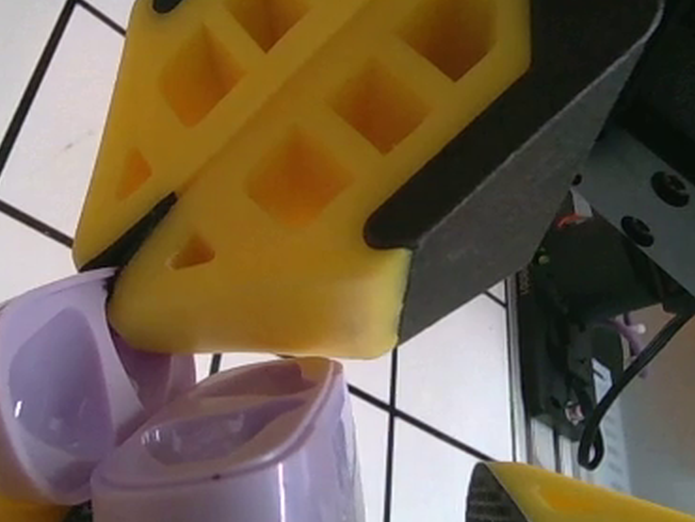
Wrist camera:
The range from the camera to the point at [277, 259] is 8.2 centimetres.
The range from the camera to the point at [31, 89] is 25.2 centimetres.
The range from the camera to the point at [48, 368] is 7.4 centimetres.
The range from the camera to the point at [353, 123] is 8.9 centimetres.
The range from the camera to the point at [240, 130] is 8.7 centimetres.
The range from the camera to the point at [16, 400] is 6.9 centimetres.
